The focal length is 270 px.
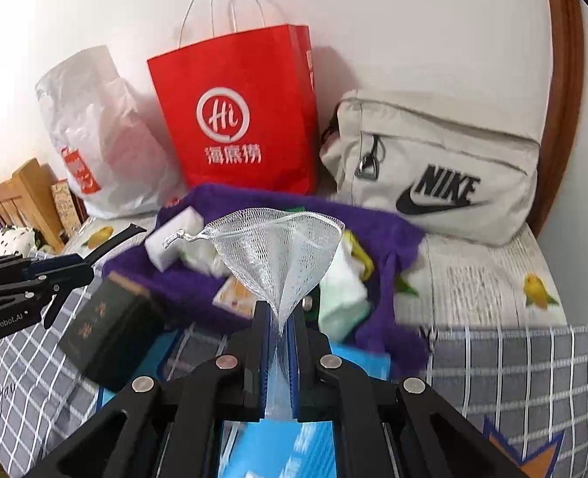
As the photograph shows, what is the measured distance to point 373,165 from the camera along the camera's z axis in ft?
1.119

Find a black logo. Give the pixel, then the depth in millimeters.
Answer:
(438, 170), 305 millimeters

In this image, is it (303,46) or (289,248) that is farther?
(303,46)

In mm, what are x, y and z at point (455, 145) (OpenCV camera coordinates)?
(215, -123, 294)

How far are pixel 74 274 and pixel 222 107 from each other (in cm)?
29.0

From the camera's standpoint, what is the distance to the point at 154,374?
0.770 ft

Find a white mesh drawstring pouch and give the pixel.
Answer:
[276, 250]

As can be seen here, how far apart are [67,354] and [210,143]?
35.3 cm

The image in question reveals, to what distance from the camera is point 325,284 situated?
250 millimetres

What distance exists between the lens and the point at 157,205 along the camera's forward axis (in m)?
0.441

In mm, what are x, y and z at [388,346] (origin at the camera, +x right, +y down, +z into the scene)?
(87, 96, 219)

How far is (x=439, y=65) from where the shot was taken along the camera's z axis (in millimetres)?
337

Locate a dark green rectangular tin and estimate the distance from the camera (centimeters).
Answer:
(110, 327), 21.3 centimeters

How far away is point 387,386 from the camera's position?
0.072 m

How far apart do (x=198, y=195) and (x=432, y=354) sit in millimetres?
412

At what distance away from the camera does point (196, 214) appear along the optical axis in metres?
0.345

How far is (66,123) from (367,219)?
501 millimetres

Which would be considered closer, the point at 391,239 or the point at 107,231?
the point at 391,239

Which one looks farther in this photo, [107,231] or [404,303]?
[107,231]

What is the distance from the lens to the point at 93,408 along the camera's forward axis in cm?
19.5
